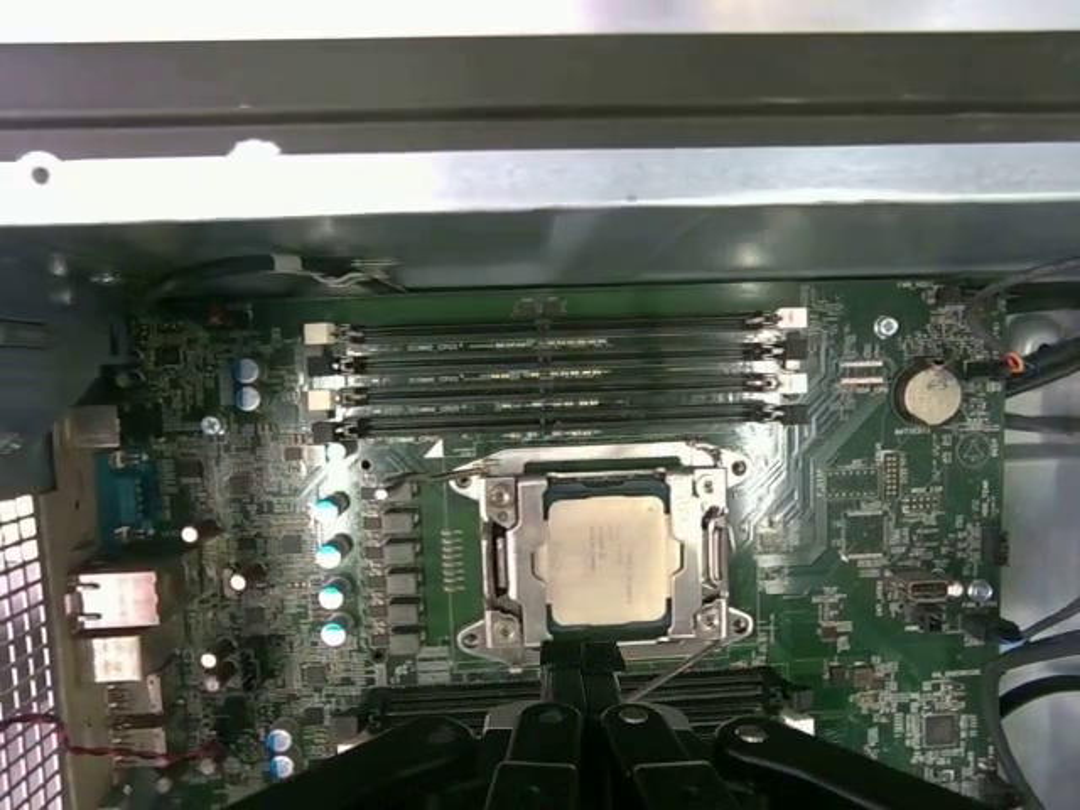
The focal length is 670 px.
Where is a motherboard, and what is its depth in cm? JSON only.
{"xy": [368, 496], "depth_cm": 22.8}
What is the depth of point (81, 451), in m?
0.205
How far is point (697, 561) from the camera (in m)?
0.228
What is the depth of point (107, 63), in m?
0.071
